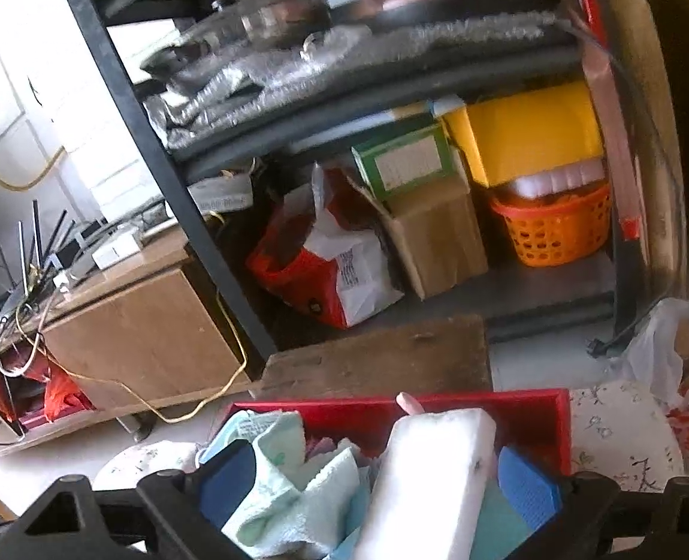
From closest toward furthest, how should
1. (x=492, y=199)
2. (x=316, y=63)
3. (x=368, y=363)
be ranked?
(x=316, y=63)
(x=368, y=363)
(x=492, y=199)

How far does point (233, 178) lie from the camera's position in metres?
0.745

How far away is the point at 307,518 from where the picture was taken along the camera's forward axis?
20.8 cm

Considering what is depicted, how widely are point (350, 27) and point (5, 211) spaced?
108.9 centimetres

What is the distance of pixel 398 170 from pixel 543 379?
38.8 cm

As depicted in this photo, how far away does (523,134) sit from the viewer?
0.535 meters

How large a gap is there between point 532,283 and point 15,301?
43.09 inches

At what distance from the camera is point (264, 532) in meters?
0.215

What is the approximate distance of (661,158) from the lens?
43.6cm

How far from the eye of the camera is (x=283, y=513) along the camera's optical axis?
214mm

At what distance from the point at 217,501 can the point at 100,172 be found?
3.321ft

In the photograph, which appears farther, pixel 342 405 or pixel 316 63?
pixel 316 63

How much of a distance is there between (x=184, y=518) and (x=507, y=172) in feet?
1.893

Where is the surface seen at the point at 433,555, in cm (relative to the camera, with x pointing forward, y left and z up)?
(16.8, -3.8, -12.1)

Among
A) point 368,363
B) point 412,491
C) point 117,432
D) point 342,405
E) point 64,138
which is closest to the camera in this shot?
point 412,491

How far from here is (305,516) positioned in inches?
8.19

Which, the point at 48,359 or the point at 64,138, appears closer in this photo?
the point at 48,359

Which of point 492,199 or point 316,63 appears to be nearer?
point 316,63

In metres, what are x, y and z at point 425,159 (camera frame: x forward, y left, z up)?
(0.653, -0.119, 0.185)

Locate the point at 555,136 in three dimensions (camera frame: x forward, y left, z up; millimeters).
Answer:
(530, -274, 201)

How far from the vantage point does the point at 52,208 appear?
3.295 ft

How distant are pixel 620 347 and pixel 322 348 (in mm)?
460

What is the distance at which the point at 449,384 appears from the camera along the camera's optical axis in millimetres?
416
